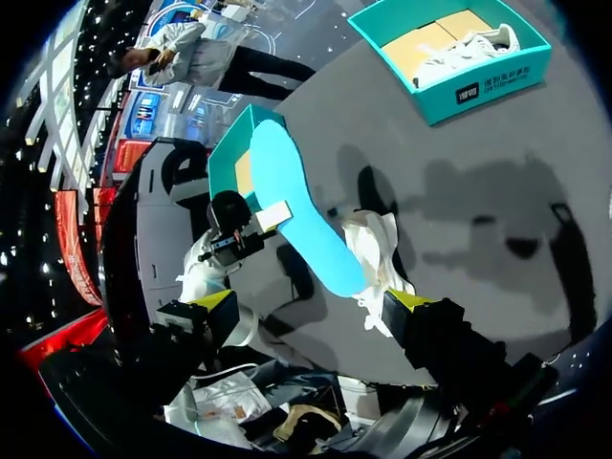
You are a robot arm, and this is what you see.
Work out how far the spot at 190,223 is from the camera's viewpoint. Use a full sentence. In camera coordinates, the spot at 190,223 has a depth of 95 inches.
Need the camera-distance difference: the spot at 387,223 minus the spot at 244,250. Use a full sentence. Depth-wise, the spot at 387,223 exceeds the spot at 244,250 by 5 inches.
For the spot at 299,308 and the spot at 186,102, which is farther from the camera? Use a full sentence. Ranking the spot at 299,308 and the spot at 186,102 by depth, the farther comes out as the spot at 186,102.
